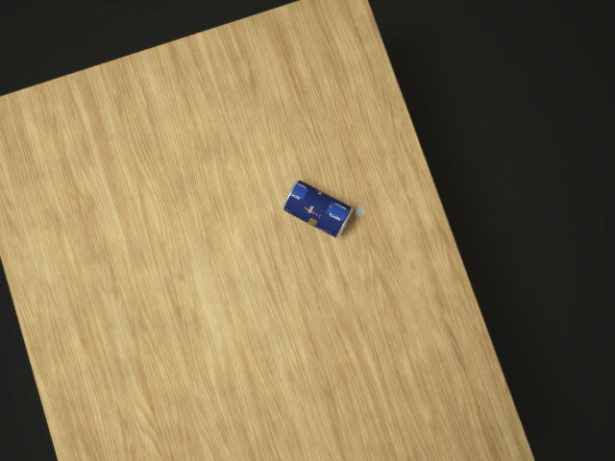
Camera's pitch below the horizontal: 85°
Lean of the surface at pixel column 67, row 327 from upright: 90°
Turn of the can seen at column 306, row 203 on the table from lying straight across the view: 28°
